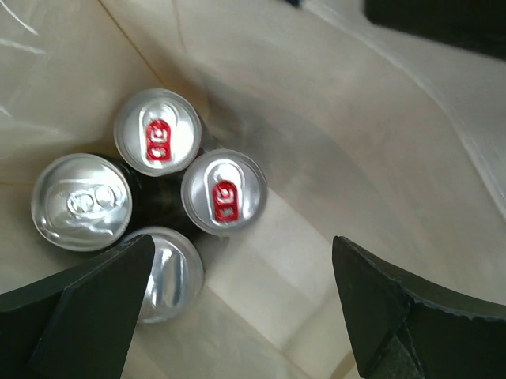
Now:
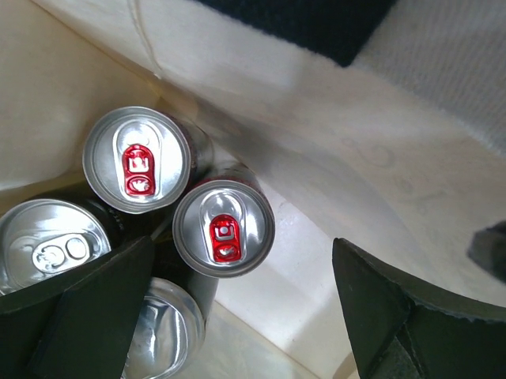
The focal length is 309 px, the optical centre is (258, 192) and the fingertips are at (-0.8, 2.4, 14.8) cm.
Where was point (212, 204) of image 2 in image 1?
[216, 170]
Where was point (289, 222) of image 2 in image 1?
[285, 222]
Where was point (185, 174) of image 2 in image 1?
[195, 147]
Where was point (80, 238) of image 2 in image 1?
[107, 189]
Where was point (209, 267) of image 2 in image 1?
[211, 224]
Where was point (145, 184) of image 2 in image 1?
[162, 152]
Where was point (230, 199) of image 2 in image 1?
[232, 168]
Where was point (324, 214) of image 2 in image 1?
[316, 209]
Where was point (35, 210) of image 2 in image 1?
[74, 163]
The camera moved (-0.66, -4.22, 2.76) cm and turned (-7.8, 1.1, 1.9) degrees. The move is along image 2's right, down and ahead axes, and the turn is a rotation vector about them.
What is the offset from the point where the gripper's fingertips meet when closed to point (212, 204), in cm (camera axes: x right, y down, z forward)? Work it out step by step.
In image 1: (216, 170)
Lens distortion: small
Without the rotation = (216, 170) rotated by (7.8, -1.1, -1.9) degrees = (208, 128)
Parallax in y = 128 - 204 = -76 px
Pixels from centre = 128 - 192 = -64 px
Depth = (focal length · move down - pixels from centre · move ahead) / parallax = (309 · (-4.22) - (-64) · 2.76) / (-76) = (-1303.98 - (-176.64)) / (-76) = -1127.34 / (-76) = 14.8 cm
Right of the camera = (x - centre x) · depth / focal length = (212 - 258) · 14.8 / 309 = -2.2 cm
Down from the camera = (y - centre y) · depth / focal length = (204 - 192) · 14.8 / 309 = 0.6 cm
From the fingertips = (right, down, depth) - fingertips = (-2.2, 0.6, 14.8) - (-0.8, 2.4, 14.8) = (-1.4, -1.8, 0.0) cm
If I closed now, would that point be between the fingertips? maybe
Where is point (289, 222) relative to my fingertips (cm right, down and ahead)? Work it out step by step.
In image 1: (285, 222)
Lens distortion: small
Without the rotation = (285, 222) rotated by (7.8, -1.1, -1.9) degrees = (279, 179)
Parallax in y = 179 - 222 = -43 px
Pixels from centre = 179 - 192 = -13 px
Depth = (focal length · move down - pixels from centre · move ahead) / parallax = (309 · (-4.22) - (-13) · 2.76) / (-43) = (-1303.98 - (-35.88)) / (-43) = -1268.1 / (-43) = 29.5 cm
Right of the camera = (x - centre x) · depth / focal length = (289 - 258) · 29.5 / 309 = 3.0 cm
Down from the camera = (y - centre y) · depth / focal length = (222 - 192) · 29.5 / 309 = 2.9 cm
From the fingertips = (right, down, depth) - fingertips = (3.0, 2.9, 29.5) - (-0.8, 2.4, 14.8) = (3.8, 0.5, 14.7) cm
If I closed now, would that point be between the fingertips? no
